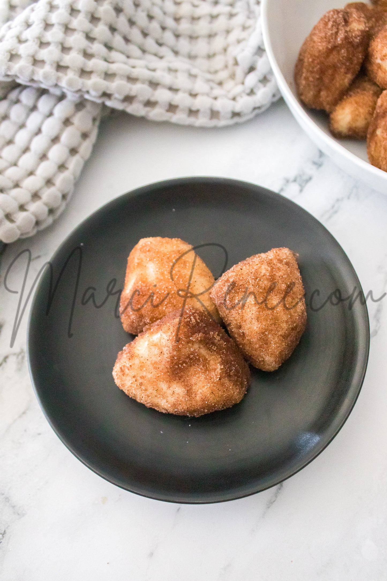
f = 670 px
the dough piece at (183, 366) real width ... 0.065 metres.
the black plate at (270, 398) width across ... 0.171 metres.
direct distance the dough piece at (183, 366)–the black plate at (270, 398) ... 0.046 metres.
